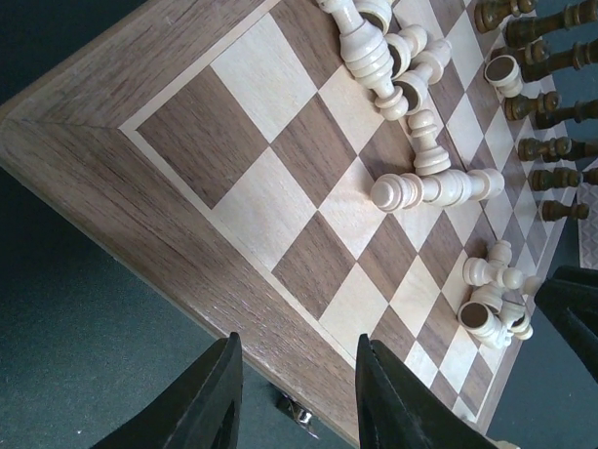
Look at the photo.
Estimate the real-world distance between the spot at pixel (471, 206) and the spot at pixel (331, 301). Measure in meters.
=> 0.113 m
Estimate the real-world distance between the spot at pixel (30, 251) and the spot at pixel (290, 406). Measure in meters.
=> 0.114 m
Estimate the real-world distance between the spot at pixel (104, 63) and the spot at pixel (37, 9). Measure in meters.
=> 0.033 m
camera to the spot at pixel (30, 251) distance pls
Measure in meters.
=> 0.107 m
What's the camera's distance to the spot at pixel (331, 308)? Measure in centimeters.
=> 15.0 cm
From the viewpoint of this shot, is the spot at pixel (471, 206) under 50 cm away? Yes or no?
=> yes
